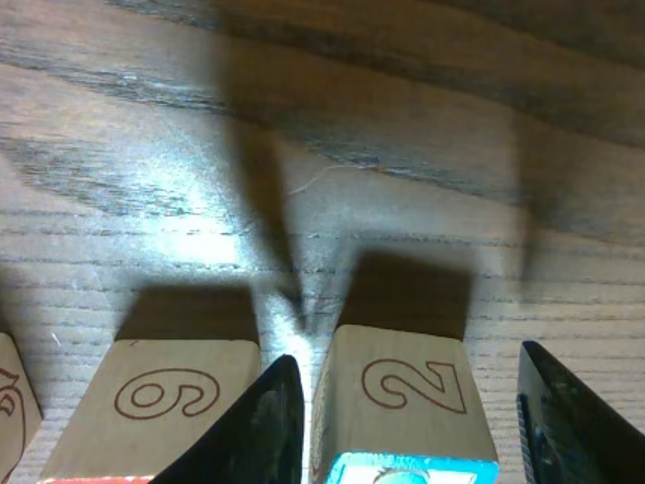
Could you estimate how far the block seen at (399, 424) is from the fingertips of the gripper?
1.1 cm

